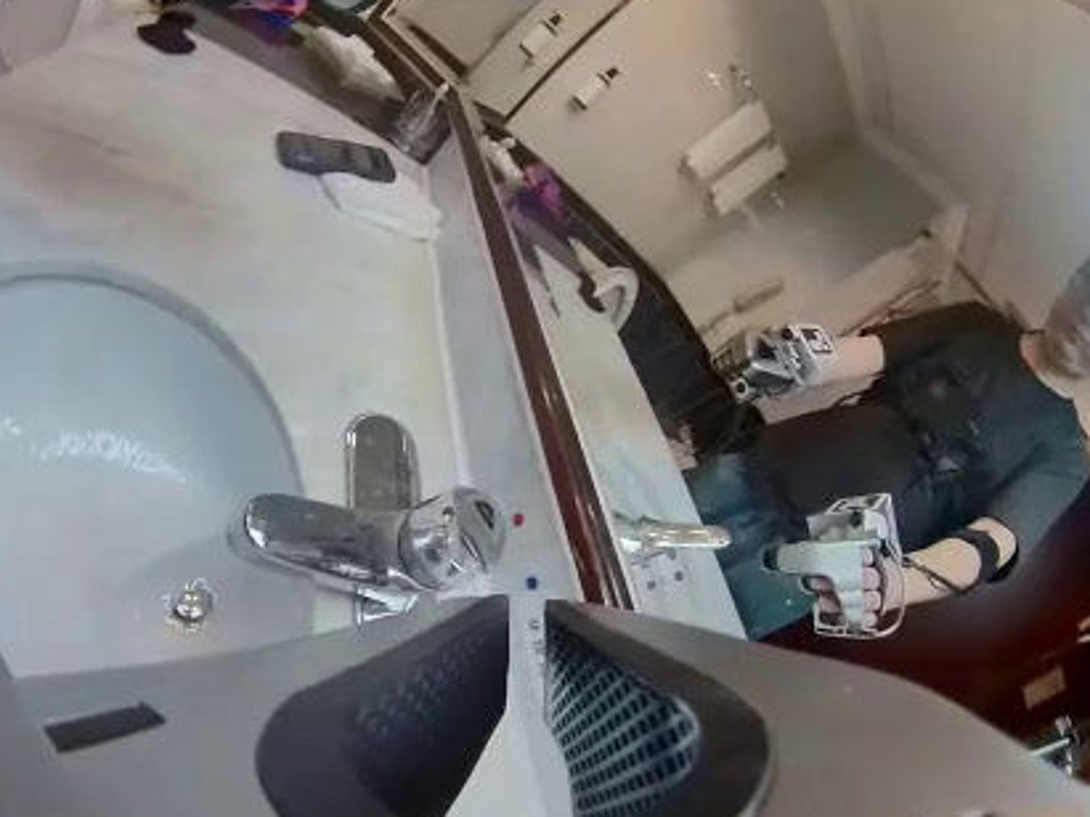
Can I get the width of the faucet handle at (452, 537)? Reply in plain English. Answer: For the faucet handle at (452, 537), the width is 6.2 centimetres.
